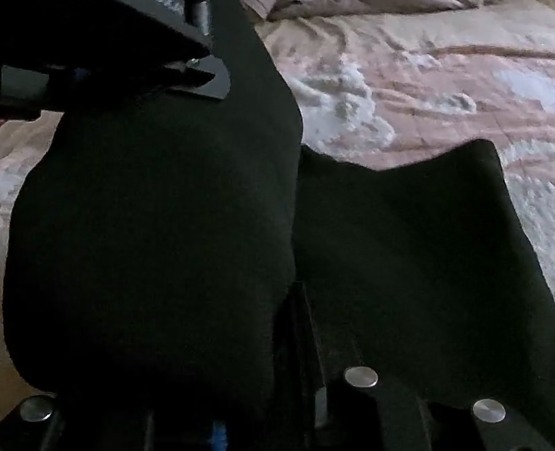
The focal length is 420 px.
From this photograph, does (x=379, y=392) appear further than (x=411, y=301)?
No

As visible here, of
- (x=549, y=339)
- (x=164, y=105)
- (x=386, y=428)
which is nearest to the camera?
(x=386, y=428)

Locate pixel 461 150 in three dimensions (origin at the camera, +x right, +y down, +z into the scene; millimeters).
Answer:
(122, -47, 256)

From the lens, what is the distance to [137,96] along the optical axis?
0.110 m

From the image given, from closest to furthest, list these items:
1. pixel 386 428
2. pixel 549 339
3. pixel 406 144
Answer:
pixel 386 428 < pixel 549 339 < pixel 406 144

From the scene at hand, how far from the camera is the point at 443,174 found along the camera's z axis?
24.7 centimetres

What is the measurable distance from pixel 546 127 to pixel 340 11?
25.22 inches

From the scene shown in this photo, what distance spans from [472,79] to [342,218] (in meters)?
0.325

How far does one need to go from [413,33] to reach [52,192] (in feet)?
2.386

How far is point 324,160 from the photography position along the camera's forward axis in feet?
1.034

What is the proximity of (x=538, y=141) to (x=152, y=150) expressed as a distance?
1.123 ft

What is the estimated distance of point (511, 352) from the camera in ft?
0.502

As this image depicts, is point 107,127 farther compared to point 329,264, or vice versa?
point 329,264

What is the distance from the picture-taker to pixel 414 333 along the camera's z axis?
176 millimetres

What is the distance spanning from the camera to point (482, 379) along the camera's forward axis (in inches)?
5.94

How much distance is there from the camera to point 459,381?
0.153m

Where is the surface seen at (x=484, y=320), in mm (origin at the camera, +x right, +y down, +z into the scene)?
(93, 44, 170)

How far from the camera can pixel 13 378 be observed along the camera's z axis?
0.685 ft

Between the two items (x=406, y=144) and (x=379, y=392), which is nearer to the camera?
(x=379, y=392)

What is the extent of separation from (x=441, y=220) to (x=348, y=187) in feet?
0.256

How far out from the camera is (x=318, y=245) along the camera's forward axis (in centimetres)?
23.3

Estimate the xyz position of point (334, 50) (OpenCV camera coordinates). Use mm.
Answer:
(93, -275, 622)

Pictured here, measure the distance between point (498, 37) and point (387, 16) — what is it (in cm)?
25.1
